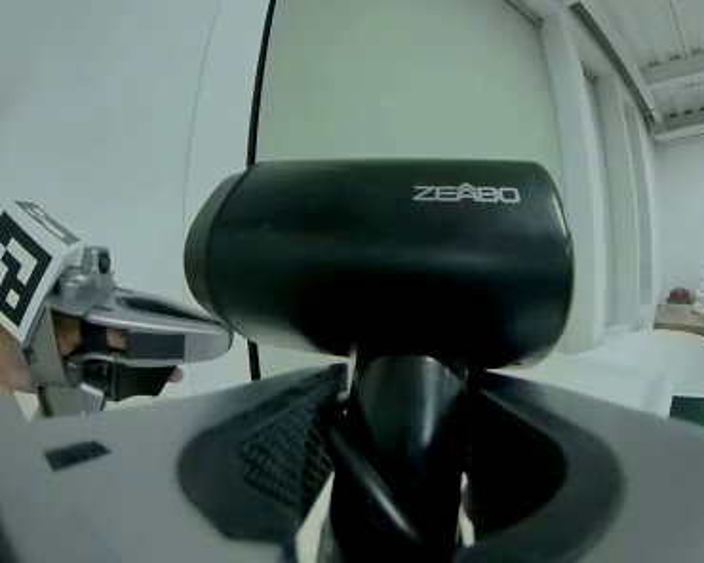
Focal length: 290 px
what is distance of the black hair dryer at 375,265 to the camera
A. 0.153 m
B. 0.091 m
B
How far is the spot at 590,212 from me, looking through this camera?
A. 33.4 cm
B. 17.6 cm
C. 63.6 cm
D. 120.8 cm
D
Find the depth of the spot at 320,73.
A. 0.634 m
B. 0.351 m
A
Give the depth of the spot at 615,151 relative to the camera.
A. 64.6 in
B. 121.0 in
A
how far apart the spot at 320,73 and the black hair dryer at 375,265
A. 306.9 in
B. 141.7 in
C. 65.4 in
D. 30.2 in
D
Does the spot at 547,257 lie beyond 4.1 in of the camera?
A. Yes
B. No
B
